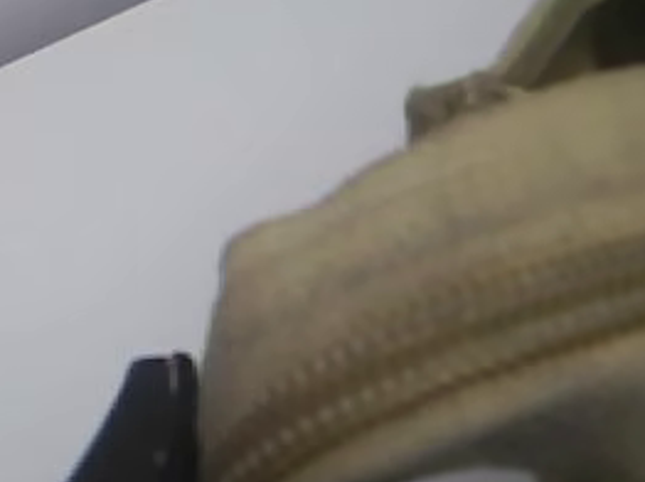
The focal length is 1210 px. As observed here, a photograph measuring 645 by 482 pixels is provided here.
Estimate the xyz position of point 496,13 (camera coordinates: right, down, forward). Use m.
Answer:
(0.061, -0.081, 0.433)

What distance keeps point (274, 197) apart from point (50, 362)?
8.8 cm

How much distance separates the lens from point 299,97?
41.7cm

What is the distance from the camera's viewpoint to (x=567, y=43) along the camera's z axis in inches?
5.76

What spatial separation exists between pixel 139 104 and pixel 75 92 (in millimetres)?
28

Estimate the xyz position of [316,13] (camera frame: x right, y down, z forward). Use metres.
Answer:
(-0.002, -0.085, 0.448)

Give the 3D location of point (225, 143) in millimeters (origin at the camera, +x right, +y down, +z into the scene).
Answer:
(-33, -33, 406)

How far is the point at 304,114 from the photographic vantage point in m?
0.41

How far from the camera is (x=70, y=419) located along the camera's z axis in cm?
33.9

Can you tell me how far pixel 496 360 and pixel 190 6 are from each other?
15.47 inches

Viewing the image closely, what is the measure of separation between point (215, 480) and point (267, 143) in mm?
315

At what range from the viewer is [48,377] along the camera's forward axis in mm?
349

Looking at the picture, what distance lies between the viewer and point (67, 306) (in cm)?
36.7

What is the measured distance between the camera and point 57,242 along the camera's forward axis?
1.266 ft

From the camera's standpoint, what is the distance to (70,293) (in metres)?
0.37

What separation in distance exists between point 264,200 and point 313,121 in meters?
0.04

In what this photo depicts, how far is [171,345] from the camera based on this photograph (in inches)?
13.85
